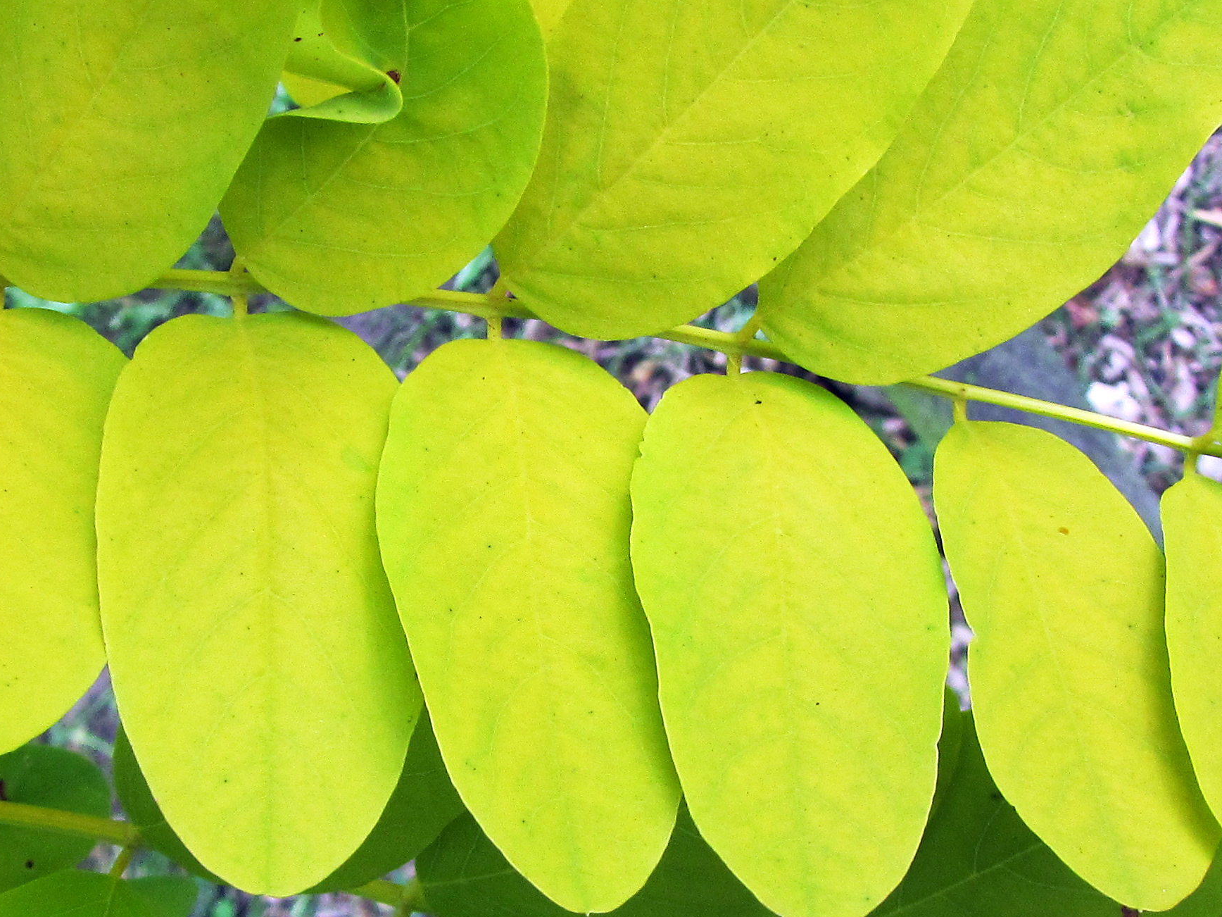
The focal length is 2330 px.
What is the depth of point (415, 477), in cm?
14.8
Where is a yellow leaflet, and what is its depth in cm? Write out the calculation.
Pixel: (529, 607)
Edge pixels: (479, 342), (593, 913)
Size in pixels = √((593 − 479)² + (913 − 342)²) = 582 px
Actual size ≈ 3.7 cm
Depth = focal length × actual size ÷ size in pixels = 2330 × 3.7 ÷ 582 = 14.8 cm
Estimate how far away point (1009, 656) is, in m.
0.153
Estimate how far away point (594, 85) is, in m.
0.148
